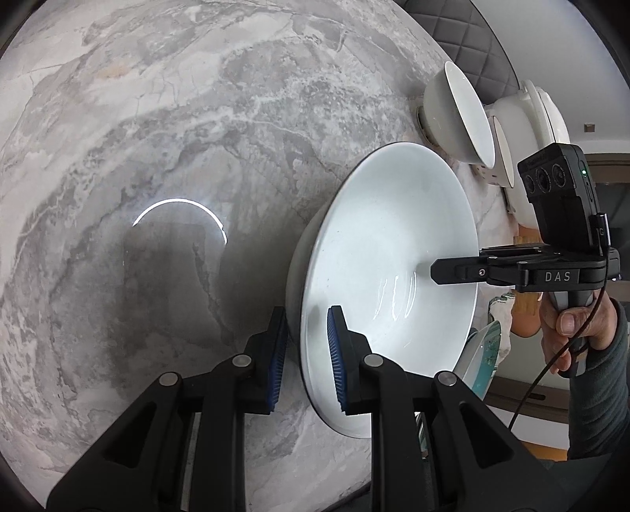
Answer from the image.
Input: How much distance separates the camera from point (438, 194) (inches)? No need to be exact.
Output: I'd estimate 6 in.
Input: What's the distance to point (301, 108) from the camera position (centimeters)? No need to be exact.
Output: Point (301, 108) sits about 15 cm away.
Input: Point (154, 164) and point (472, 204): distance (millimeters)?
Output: 407 mm
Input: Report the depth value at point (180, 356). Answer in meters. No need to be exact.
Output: It's roughly 0.11 m from the lens.
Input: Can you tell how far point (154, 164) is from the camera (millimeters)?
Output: Depth: 103 mm.
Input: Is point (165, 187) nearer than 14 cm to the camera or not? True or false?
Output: true
